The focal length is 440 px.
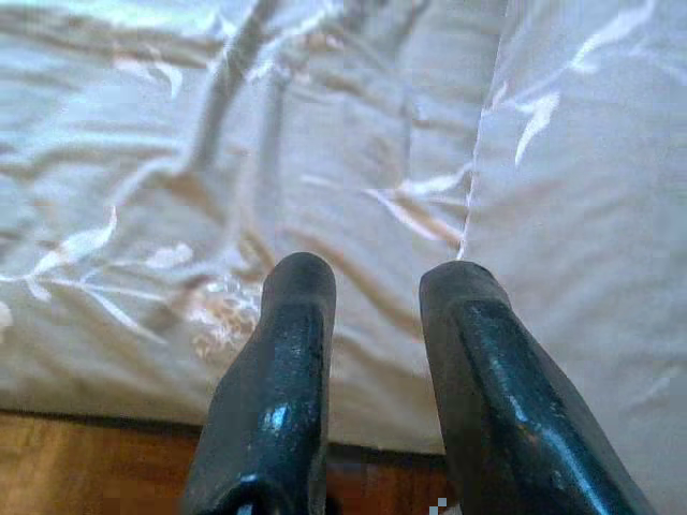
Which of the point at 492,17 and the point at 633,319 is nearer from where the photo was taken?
the point at 633,319

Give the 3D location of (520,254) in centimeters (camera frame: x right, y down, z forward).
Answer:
(10.7, -0.1, 26.3)

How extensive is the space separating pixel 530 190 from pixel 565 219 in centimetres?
3.5

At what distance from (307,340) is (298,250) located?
10.02 inches

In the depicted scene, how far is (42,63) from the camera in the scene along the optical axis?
0.353 m

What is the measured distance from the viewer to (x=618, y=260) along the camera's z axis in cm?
22.5

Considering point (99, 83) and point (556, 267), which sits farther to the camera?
point (99, 83)

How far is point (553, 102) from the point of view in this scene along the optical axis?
0.964ft

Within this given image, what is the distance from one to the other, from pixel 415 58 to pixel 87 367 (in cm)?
37.9

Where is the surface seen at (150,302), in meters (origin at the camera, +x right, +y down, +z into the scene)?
(-0.136, 0.032, 0.302)

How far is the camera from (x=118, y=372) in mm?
301

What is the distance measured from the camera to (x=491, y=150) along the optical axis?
32.2 cm

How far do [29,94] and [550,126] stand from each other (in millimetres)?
397

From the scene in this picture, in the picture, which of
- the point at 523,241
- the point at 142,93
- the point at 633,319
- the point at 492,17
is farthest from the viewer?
the point at 492,17

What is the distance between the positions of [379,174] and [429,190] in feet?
0.141

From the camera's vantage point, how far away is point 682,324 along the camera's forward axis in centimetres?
21.7

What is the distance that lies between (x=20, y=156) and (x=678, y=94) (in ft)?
1.490

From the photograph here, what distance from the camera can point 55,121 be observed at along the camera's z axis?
337 millimetres

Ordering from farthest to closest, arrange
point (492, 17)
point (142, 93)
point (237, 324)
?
point (492, 17)
point (142, 93)
point (237, 324)

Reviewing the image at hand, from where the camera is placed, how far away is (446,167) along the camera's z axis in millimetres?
359

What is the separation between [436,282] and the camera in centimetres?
9.6

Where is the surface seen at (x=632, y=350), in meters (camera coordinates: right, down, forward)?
(0.146, 0.048, 0.215)
